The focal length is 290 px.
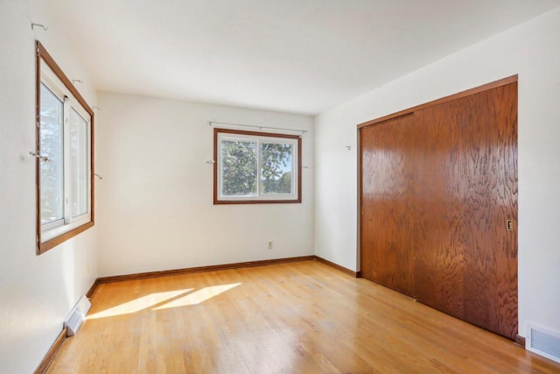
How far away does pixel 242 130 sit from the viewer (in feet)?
15.0

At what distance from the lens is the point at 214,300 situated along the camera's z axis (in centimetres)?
319

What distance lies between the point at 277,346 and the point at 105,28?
2.82 meters

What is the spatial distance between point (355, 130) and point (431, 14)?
79.6 inches

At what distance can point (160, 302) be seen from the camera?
124 inches

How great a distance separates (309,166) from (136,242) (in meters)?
2.90

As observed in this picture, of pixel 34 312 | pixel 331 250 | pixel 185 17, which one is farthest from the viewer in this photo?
pixel 331 250

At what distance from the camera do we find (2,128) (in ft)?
4.70

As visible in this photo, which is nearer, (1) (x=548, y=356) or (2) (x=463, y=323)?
(1) (x=548, y=356)

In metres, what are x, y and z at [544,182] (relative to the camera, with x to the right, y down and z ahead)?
(1.93, -0.03, 2.14)

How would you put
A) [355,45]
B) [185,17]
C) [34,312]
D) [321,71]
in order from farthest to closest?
[321,71] > [355,45] > [185,17] > [34,312]

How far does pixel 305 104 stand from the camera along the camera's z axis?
443cm

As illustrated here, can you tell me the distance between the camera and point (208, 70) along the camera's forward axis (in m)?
3.13

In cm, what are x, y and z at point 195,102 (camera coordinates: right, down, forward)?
(-123, -123, 430)

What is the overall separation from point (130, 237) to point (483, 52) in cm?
441

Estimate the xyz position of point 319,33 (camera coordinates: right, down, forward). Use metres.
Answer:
(0.33, -1.25, 2.41)

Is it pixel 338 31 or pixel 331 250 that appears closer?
pixel 338 31

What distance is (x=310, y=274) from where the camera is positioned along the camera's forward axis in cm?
418

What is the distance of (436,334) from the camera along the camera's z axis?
2451mm

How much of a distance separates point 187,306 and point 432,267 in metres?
2.55

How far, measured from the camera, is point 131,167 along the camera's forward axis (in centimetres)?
395

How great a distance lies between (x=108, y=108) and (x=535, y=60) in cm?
447

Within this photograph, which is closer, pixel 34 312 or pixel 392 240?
pixel 34 312
